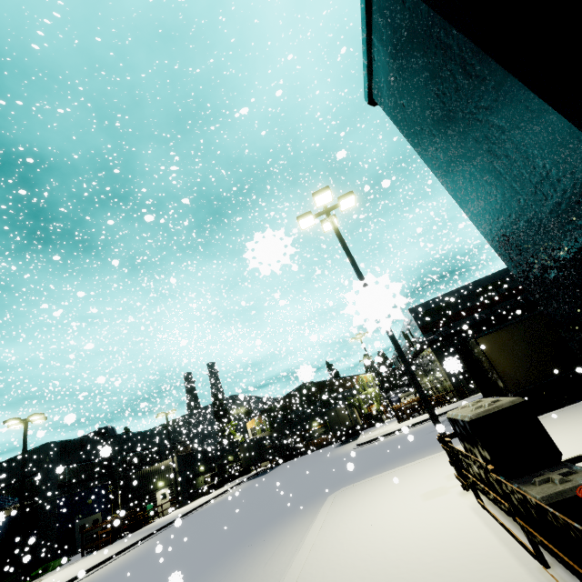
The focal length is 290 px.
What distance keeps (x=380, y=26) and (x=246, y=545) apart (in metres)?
14.2

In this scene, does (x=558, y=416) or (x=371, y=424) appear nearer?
(x=558, y=416)

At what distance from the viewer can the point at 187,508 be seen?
27656 mm

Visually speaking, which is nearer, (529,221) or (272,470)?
(529,221)

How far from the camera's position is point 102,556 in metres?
18.8

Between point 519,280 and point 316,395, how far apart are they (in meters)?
52.8

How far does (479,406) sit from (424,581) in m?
2.87

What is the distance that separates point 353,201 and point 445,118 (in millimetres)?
10321

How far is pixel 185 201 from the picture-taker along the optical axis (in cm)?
706

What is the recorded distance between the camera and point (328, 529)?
8.11m

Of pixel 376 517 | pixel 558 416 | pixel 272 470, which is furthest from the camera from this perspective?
pixel 272 470

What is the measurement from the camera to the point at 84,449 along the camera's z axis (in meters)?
32.0

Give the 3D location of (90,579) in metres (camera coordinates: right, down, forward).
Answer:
(-10.28, 14.81, 14.92)

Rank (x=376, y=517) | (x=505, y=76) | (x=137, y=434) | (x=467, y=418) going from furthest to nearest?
(x=137, y=434), (x=376, y=517), (x=467, y=418), (x=505, y=76)

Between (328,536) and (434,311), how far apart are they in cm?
3134

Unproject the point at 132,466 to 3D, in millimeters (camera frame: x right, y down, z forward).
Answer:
(-19307, 21410, 35406)

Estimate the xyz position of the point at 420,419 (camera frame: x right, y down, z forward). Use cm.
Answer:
(1175, 1167, 2639)

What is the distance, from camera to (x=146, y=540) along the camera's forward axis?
20.1m

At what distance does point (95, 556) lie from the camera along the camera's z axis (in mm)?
20016

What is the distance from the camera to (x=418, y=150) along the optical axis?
2.24 meters

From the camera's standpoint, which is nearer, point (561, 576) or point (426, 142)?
point (426, 142)

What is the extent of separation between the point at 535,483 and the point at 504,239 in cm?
443

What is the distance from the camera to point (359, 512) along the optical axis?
853 centimetres
